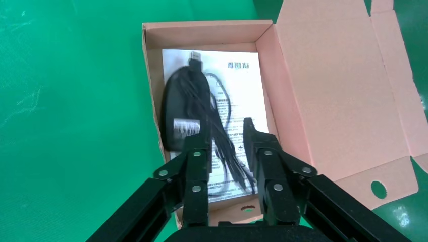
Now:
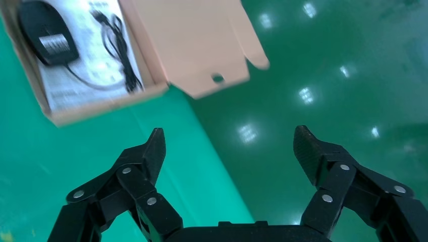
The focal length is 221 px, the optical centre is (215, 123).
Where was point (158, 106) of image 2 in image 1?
hidden
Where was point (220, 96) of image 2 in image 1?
hidden
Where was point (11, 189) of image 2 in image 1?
out of view
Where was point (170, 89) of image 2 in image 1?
hidden
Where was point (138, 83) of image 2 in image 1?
hidden
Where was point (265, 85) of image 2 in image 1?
hidden
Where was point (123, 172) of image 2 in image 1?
on the gripper
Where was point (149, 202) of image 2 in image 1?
on the gripper
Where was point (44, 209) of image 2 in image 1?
out of view
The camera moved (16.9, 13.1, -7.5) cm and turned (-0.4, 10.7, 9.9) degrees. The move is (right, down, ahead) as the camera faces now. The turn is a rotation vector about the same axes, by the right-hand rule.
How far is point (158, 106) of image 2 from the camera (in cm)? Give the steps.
Match in image 1: hidden, so can't triangulate
Depth by eye ≈ 41.7 cm
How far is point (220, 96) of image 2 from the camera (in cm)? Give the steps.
Match in image 1: hidden, so can't triangulate
Depth by eye ≈ 48.6 cm
